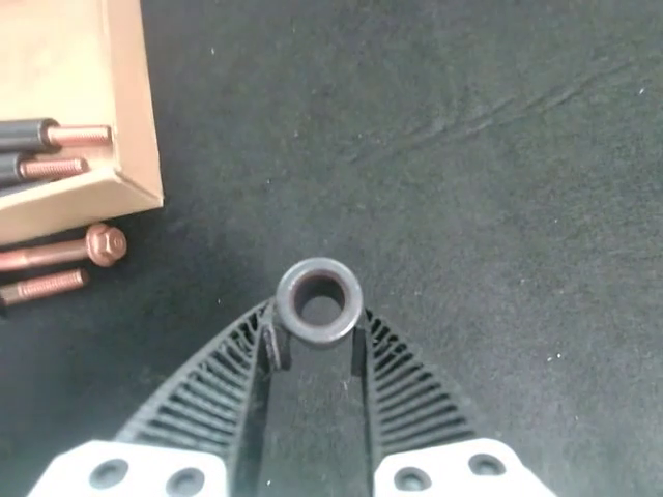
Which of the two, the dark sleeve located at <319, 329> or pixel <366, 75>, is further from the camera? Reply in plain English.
Pixel <366, 75> lies farther out.
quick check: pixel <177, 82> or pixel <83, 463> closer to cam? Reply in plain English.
The closer one is pixel <83, 463>.
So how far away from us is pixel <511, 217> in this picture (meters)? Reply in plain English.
The camera is 0.212 m from pixel <511, 217>.
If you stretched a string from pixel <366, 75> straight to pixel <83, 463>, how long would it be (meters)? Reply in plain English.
0.209 m or so.
